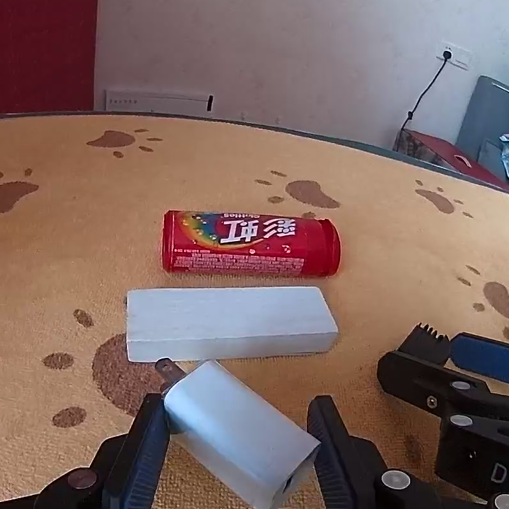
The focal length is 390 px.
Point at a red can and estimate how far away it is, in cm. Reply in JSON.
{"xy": [198, 242], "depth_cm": 18.3}
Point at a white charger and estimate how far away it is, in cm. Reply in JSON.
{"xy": [240, 437], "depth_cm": 10.1}
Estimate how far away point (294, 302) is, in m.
0.176
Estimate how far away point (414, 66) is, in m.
1.253
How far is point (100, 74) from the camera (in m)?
1.222
